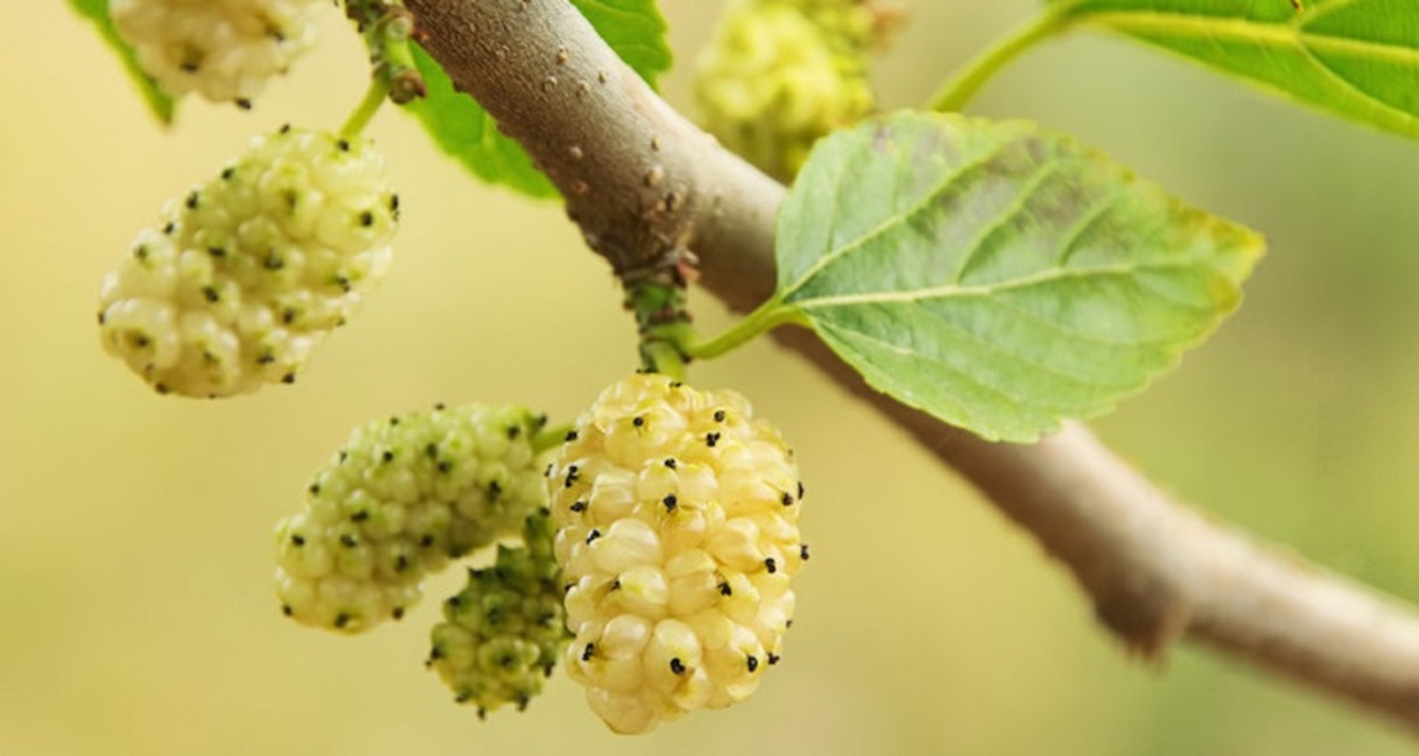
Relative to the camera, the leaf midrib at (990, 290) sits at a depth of 16.6 centimetres.
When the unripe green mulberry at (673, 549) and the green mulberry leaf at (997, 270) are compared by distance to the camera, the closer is the unripe green mulberry.
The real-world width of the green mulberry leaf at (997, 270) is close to 2.1 centimetres.
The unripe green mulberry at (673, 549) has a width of 1.5 centimetres.
